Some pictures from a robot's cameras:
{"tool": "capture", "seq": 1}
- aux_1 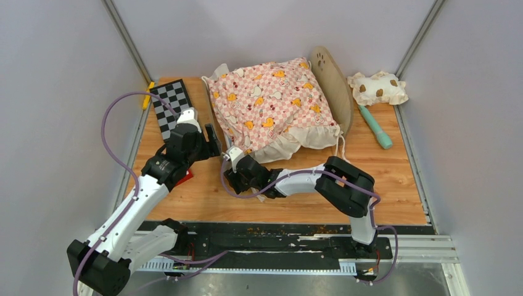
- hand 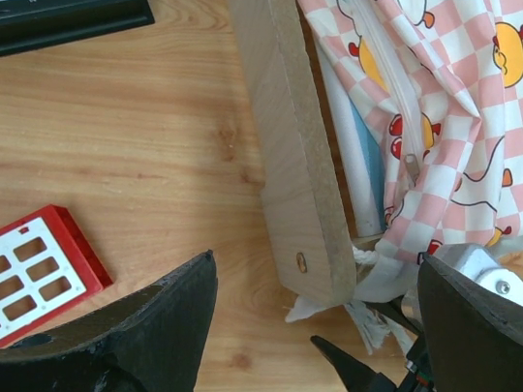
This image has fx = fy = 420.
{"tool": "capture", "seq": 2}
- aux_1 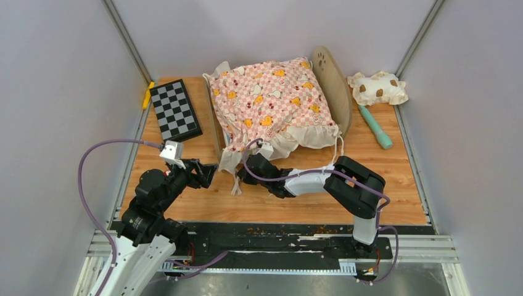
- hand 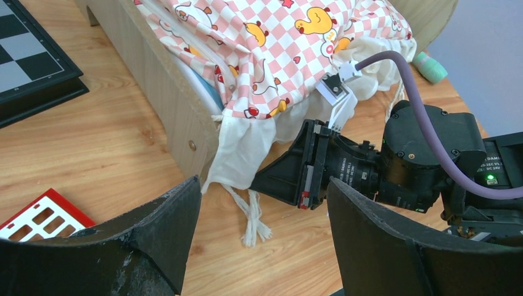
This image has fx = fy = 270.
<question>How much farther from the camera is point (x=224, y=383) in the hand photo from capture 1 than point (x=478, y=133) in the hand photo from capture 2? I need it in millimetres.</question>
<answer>122 mm</answer>
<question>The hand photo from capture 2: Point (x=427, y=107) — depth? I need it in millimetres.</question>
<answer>212 mm</answer>
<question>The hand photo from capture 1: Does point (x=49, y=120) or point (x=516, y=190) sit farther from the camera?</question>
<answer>point (x=49, y=120)</answer>
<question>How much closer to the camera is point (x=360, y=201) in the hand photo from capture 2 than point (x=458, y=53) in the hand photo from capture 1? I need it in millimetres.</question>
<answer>112 mm</answer>
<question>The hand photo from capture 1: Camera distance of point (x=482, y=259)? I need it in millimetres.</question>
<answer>165 mm</answer>
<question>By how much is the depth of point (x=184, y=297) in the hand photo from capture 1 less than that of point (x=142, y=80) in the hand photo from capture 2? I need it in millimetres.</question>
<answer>210 mm</answer>
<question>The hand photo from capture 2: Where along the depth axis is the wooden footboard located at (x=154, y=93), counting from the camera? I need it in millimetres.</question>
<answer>309 mm</answer>
